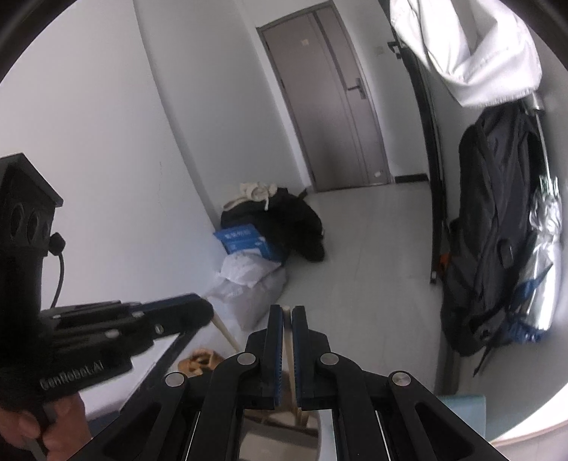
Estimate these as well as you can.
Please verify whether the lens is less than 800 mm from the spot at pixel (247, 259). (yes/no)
No.
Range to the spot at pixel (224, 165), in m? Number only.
1.474
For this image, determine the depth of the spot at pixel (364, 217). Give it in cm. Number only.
166.5
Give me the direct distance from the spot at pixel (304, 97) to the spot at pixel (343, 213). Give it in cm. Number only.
126.4
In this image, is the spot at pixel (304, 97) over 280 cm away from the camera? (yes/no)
No.
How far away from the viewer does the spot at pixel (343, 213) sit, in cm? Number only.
184.5
